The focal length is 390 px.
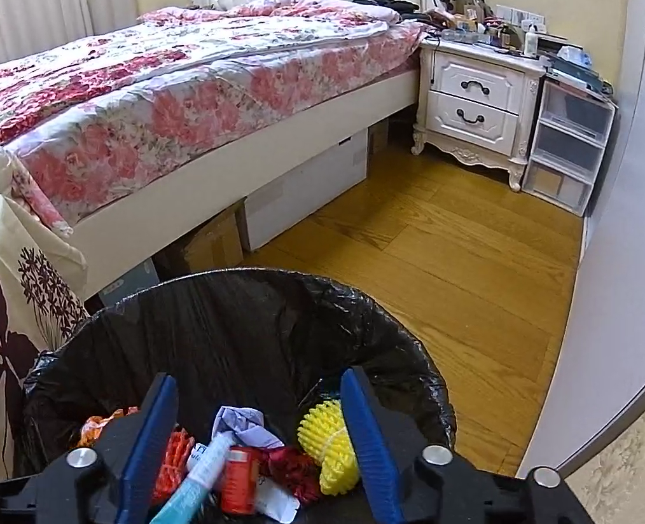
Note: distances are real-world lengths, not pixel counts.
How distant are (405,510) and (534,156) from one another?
5.625ft

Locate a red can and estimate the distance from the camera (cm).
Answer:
(241, 477), 24.1 cm

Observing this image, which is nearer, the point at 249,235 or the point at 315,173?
the point at 249,235

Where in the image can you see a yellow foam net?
[332, 446]

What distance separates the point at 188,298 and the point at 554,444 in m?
0.635

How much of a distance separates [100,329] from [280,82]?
83.7 centimetres

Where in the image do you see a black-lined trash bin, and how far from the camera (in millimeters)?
[392,341], 252 millimeters

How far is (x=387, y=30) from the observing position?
4.148ft

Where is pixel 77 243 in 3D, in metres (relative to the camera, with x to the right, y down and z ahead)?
(-0.460, -0.042, 0.635)

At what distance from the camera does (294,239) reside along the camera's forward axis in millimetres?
1255

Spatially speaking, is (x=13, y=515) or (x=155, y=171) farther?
(x=155, y=171)

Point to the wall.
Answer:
(634, 175)

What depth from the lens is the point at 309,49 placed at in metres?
0.983

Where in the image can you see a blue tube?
(182, 506)

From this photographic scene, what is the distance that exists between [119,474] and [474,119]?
170.1cm

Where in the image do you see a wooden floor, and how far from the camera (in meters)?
(443,264), 1.177 meters

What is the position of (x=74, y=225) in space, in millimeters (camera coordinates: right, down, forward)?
(-452, -74, 615)

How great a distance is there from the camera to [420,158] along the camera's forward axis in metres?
1.731

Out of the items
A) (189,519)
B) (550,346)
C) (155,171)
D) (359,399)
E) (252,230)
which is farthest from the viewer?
(252,230)

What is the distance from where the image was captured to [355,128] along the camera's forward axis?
1.316 metres

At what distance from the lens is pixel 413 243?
49.30 inches

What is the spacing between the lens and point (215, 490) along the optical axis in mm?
239

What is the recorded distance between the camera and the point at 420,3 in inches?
63.32
